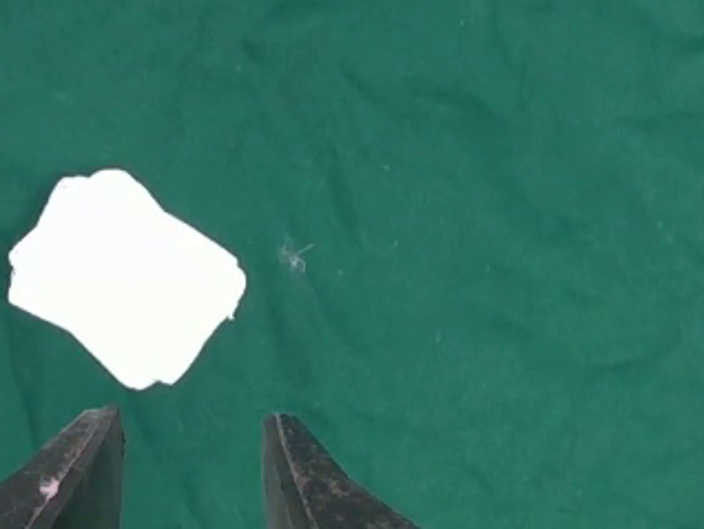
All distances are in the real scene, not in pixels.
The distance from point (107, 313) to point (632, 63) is 22 centimetres.
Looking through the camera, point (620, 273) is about 36 centimetres away.
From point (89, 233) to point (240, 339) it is 6 centimetres.
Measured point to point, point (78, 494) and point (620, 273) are 29 centimetres apart.
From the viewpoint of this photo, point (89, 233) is 28 centimetres away.
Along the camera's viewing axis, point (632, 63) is 35 centimetres out.
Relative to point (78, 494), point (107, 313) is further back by 18 centimetres.
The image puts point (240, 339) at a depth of 30 centimetres.
